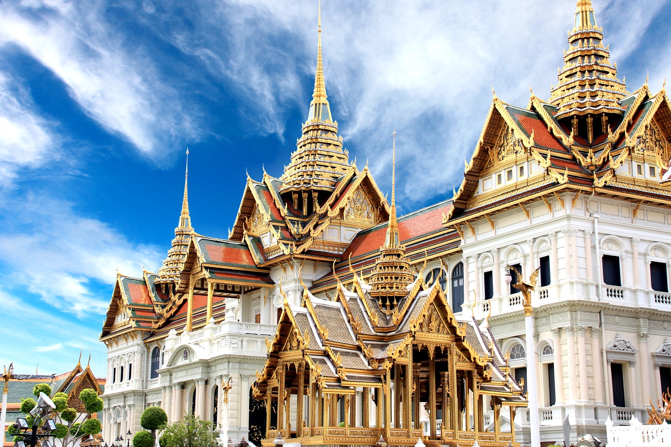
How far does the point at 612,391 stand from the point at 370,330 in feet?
44.1

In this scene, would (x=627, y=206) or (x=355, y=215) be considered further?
(x=355, y=215)

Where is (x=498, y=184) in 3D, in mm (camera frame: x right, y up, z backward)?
(5962, 1423, -32916)

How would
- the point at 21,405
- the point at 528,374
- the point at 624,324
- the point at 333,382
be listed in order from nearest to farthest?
the point at 528,374
the point at 333,382
the point at 624,324
the point at 21,405

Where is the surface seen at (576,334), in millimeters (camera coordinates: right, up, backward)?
(7681, -3543, -28625)

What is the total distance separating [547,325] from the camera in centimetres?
2963

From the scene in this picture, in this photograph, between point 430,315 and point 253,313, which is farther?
point 253,313

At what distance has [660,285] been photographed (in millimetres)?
30838

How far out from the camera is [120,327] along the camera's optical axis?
6227 cm

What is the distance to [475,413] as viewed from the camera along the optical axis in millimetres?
19332

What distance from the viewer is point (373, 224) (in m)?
47.2

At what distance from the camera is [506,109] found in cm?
3278

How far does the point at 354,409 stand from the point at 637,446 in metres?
6.45

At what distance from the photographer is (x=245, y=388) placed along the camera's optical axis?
137 feet

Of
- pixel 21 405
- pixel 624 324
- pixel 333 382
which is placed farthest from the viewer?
pixel 21 405

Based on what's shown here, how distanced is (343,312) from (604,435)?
12.7 meters

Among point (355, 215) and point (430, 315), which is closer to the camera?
point (430, 315)

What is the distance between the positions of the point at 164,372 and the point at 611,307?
26.3 meters

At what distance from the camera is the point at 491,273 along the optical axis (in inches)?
1285

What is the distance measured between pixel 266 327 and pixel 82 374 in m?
21.2

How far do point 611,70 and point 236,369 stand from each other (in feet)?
69.0

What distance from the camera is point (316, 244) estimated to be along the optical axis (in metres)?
44.6

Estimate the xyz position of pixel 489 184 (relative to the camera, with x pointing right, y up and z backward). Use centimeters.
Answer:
(570, 144, -3339)
